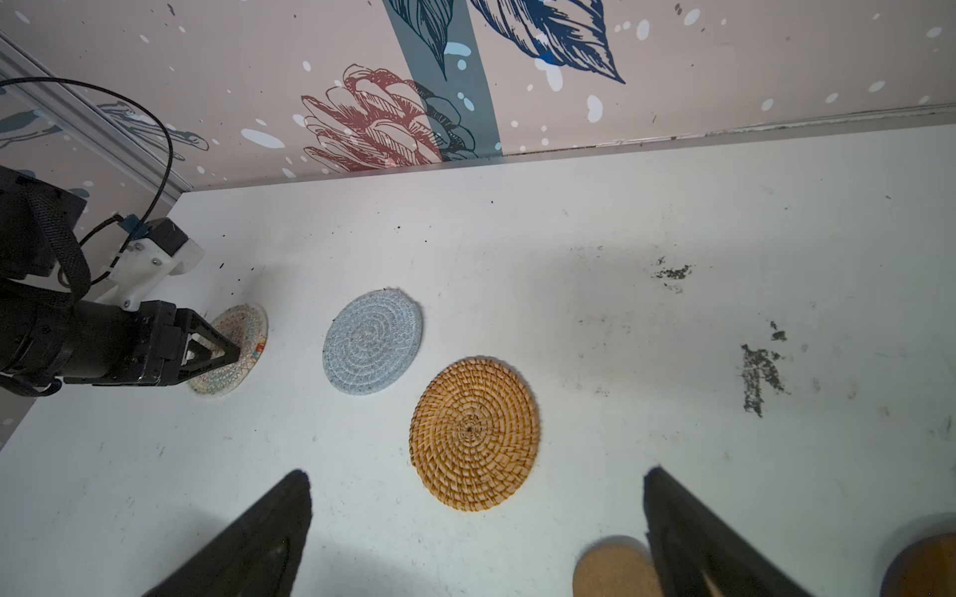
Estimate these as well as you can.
The beige woven round coaster located at [473, 436] has a width of 10.6 centimetres.
